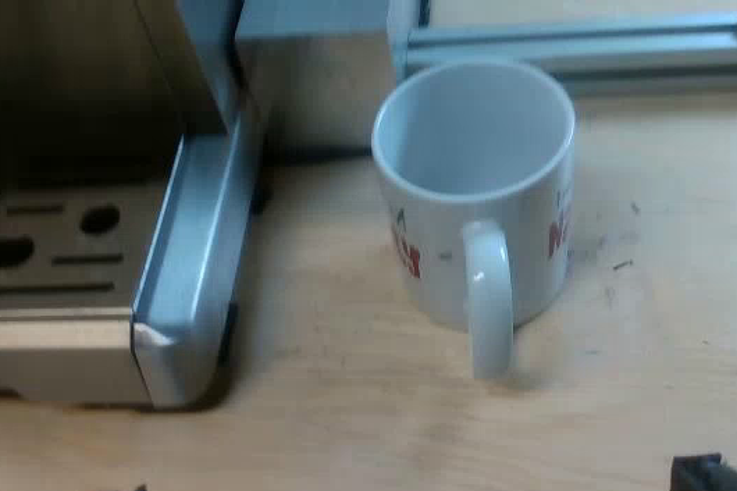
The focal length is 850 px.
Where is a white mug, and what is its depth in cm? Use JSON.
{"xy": [474, 153], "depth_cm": 40.2}
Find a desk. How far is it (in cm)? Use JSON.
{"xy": [387, 473], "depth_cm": 37.2}
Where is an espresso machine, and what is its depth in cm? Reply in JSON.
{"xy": [193, 264], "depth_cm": 38.3}
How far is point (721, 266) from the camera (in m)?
0.41
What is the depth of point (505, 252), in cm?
33.0
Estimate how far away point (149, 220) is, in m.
0.40
